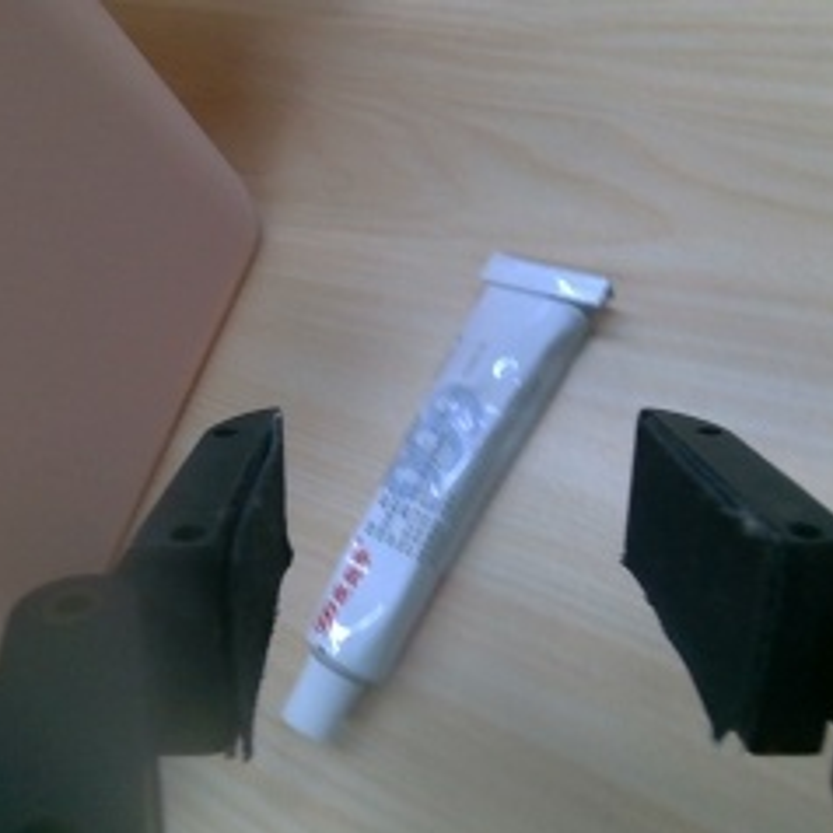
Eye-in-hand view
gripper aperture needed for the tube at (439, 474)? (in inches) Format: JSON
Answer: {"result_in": 1}
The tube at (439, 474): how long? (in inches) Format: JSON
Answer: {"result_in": 5}
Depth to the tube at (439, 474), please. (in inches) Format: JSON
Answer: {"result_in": 7}
